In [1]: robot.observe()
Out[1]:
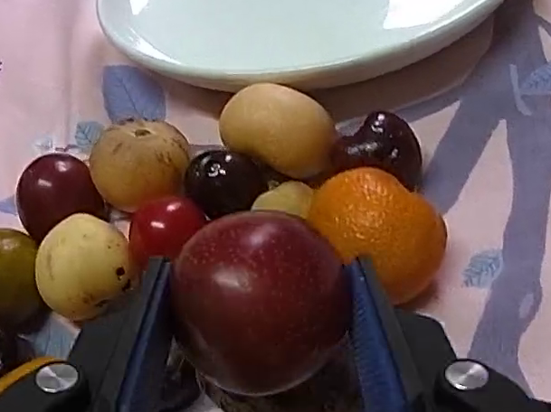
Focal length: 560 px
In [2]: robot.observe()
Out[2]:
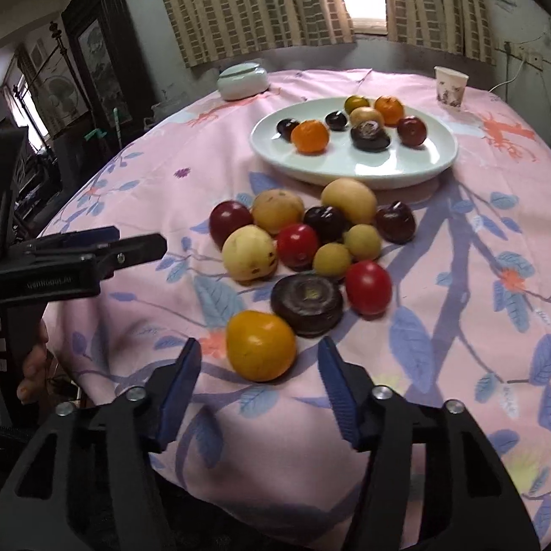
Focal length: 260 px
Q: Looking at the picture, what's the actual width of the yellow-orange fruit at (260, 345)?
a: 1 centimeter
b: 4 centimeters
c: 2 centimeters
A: b
